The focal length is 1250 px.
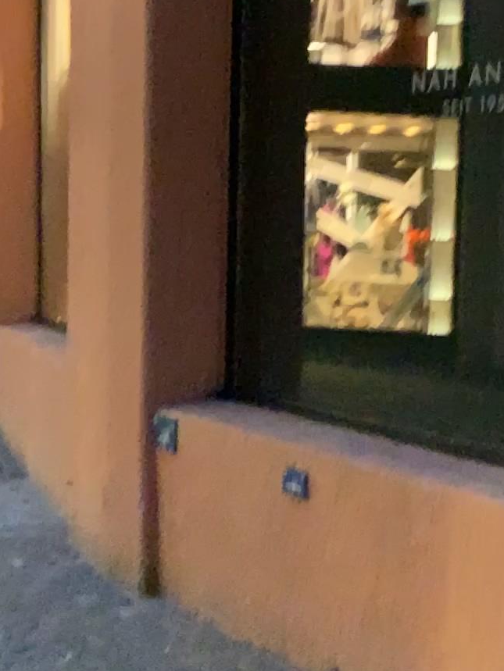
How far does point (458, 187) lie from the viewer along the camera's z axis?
3290 millimetres

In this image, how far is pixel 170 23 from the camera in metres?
4.02

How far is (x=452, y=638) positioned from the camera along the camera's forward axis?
9.56 feet

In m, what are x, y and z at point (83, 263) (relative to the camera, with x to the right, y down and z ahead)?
(-0.61, -0.26, 4.56)

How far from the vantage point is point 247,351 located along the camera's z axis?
4.20 metres

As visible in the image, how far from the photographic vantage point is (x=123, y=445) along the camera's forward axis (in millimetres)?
4269

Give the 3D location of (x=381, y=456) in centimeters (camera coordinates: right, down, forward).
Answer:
(33, 31, 318)

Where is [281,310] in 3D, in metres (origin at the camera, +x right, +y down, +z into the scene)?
(0.10, -0.08, 4.04)

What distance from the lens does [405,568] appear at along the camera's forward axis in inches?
121

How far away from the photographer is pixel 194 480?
3924 mm

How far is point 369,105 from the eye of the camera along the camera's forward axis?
3.60 m

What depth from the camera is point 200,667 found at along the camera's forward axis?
3545 millimetres
